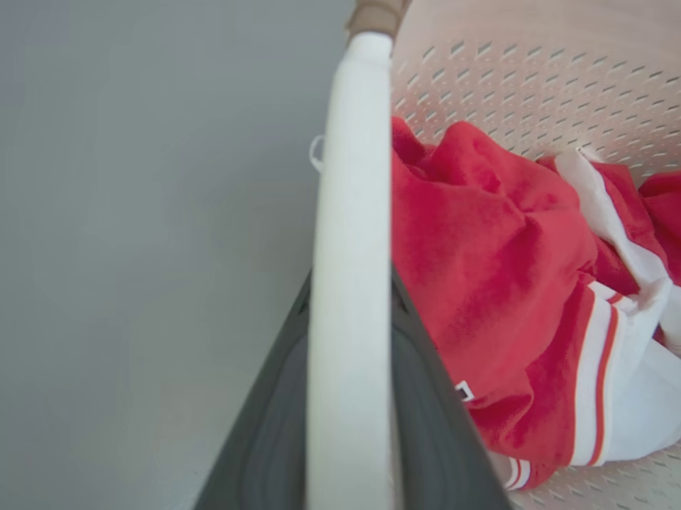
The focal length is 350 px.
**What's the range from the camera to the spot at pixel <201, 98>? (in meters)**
0.245

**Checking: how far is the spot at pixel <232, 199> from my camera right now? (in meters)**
0.243

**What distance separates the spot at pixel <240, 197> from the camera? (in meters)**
0.243

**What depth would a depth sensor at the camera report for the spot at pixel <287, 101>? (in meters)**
0.252

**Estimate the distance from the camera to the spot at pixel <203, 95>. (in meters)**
0.245

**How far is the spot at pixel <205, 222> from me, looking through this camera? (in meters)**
0.239

